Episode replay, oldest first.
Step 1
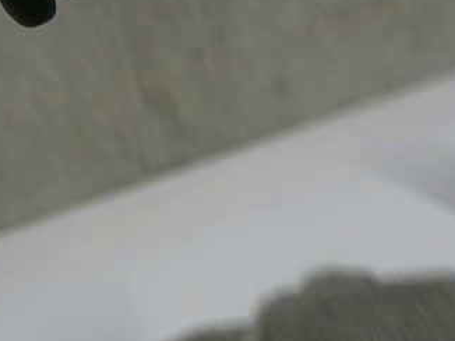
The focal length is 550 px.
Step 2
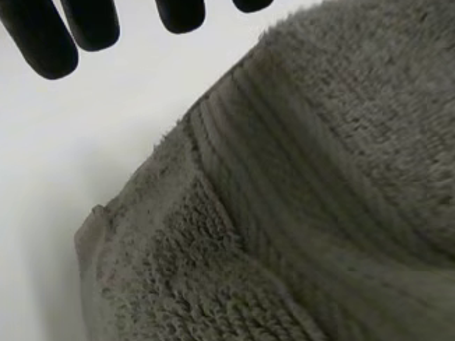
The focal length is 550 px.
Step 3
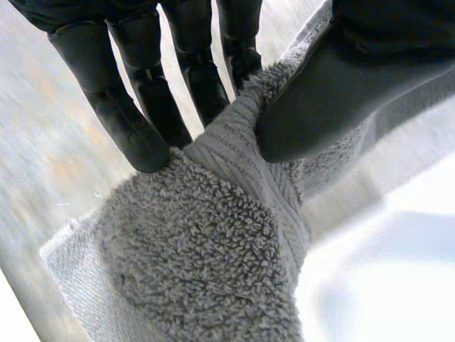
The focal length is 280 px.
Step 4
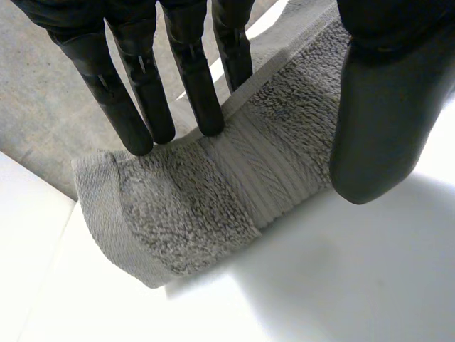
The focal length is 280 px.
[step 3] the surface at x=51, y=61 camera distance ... 0.571 m
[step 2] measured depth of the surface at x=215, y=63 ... 0.394 m
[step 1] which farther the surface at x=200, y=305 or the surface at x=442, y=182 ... The surface at x=442, y=182
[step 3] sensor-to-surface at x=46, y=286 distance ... 0.550 m
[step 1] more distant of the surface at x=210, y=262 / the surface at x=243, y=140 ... The surface at x=243, y=140
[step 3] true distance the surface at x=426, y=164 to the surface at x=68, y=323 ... 0.924 m
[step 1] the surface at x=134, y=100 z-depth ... 0.703 m
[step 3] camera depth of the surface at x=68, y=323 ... 0.552 m
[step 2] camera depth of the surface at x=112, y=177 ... 0.327 m
